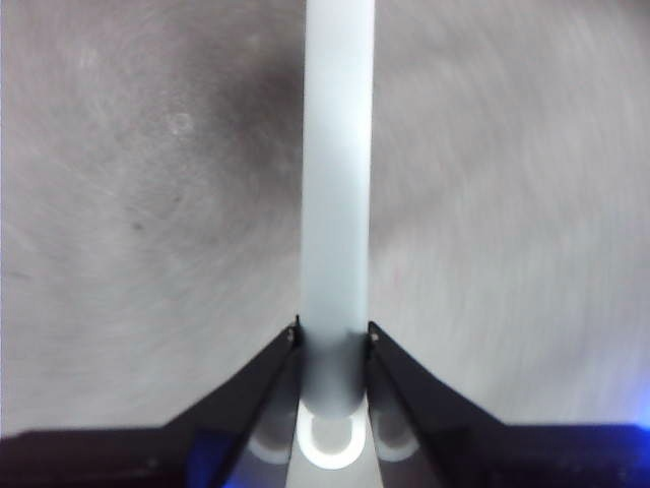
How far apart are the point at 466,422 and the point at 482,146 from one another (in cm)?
23.1

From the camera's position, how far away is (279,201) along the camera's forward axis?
0.279 m

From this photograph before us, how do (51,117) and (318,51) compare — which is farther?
(51,117)

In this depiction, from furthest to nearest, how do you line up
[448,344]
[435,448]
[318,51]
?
[448,344] → [318,51] → [435,448]

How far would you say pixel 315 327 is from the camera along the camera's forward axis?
117 millimetres

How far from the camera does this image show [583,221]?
0.910ft

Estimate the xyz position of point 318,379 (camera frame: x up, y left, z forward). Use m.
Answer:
(-0.035, 0.004, 0.118)

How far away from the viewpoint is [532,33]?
0.938 feet

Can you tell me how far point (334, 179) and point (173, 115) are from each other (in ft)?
0.679

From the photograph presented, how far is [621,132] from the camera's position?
0.281 m

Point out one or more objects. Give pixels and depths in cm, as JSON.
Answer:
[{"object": "cup brush", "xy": [337, 183], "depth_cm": 11.3}]

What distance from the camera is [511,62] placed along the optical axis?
0.935 ft

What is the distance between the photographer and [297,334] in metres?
0.122

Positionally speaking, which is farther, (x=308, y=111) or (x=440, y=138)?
(x=440, y=138)

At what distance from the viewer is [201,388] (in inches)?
10.60

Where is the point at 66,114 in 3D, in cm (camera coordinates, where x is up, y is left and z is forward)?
(8.0, 16.3, 28.4)

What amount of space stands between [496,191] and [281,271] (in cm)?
13.8

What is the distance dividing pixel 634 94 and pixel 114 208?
12.74 inches
